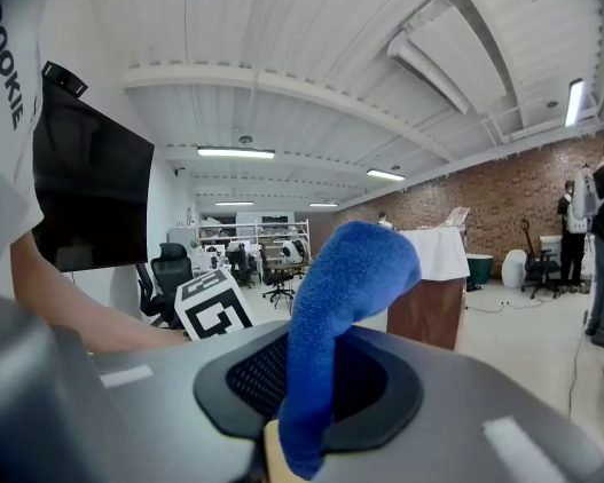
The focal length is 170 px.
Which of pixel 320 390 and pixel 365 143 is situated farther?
pixel 365 143

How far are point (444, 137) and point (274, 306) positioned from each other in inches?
169.59

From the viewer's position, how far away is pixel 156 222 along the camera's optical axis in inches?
92.16

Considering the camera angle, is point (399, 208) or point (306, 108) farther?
point (399, 208)

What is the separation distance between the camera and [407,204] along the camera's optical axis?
4.070 metres

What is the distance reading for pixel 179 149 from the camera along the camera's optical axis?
253.9 centimetres

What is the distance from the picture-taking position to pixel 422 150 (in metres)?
2.752

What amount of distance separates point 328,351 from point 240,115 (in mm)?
2793

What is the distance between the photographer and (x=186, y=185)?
3.372m

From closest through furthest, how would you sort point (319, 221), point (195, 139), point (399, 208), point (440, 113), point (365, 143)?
point (440, 113) → point (195, 139) → point (365, 143) → point (399, 208) → point (319, 221)

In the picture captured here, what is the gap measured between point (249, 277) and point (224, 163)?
2779 millimetres

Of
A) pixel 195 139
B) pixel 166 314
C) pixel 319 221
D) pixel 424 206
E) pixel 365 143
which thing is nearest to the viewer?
pixel 166 314

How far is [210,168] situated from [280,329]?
4282 millimetres

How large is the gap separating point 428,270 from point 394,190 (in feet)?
14.481

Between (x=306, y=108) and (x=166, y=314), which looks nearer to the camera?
(x=166, y=314)

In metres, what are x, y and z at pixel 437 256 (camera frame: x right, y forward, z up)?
(0.607, 0.650, -0.073)

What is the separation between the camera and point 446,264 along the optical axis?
621 mm

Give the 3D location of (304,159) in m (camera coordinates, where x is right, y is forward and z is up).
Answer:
(0.033, 3.299, 1.660)

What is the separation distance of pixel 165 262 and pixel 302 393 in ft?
6.208

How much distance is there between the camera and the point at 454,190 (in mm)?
2896

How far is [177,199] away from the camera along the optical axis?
3289 mm

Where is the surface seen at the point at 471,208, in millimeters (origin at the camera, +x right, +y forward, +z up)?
(3445, 2576, 658)

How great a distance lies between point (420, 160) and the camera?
10.485 ft
